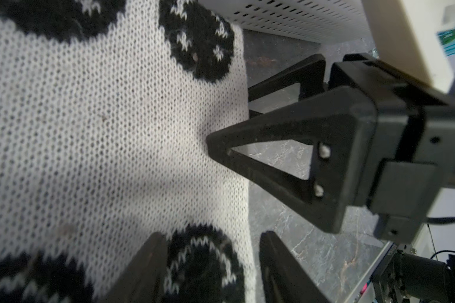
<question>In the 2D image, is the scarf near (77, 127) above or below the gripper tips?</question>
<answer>above</answer>
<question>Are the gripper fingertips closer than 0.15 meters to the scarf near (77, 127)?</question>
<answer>yes</answer>
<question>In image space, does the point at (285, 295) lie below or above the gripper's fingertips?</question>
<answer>below</answer>
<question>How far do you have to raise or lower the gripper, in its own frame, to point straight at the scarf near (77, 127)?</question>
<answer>up: 0.044 meters</answer>
